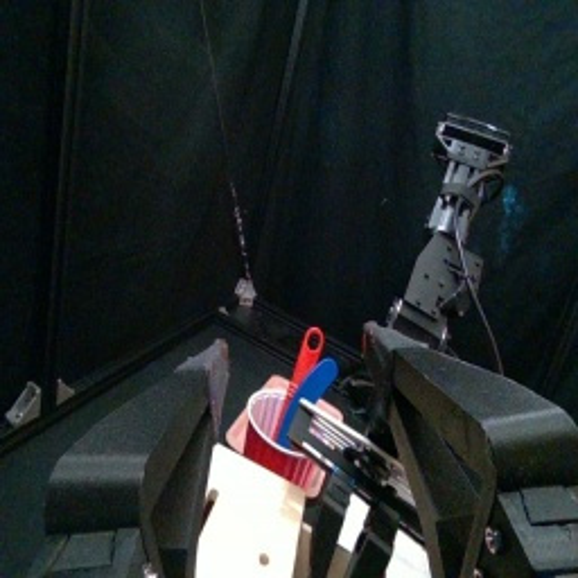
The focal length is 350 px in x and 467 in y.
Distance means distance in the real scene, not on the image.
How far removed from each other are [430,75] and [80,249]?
2.776 feet

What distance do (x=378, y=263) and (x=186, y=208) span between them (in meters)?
0.53

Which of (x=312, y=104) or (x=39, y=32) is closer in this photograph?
(x=39, y=32)

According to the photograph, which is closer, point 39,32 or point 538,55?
point 39,32

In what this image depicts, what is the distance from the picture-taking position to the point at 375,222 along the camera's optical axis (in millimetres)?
973

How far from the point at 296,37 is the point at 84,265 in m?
0.71

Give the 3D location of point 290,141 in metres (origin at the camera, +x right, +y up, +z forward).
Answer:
(0.003, 0.322, 1.020)

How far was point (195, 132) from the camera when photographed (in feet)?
2.36

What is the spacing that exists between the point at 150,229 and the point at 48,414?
0.29m

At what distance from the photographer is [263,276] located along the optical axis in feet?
3.59

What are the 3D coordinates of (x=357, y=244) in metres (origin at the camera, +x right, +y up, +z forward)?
(0.194, 0.094, 0.996)

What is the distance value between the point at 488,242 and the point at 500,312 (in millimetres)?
140

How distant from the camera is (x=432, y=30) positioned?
0.88 metres

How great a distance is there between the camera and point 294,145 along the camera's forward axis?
40.07 inches

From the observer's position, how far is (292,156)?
3.358ft

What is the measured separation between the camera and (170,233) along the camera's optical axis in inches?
28.78

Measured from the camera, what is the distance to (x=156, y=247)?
705 mm

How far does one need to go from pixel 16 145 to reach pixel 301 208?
712 mm

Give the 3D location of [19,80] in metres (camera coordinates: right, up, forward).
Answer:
(-0.319, 0.186, 0.413)

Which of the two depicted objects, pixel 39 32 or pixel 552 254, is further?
pixel 552 254

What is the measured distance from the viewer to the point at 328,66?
3.161ft
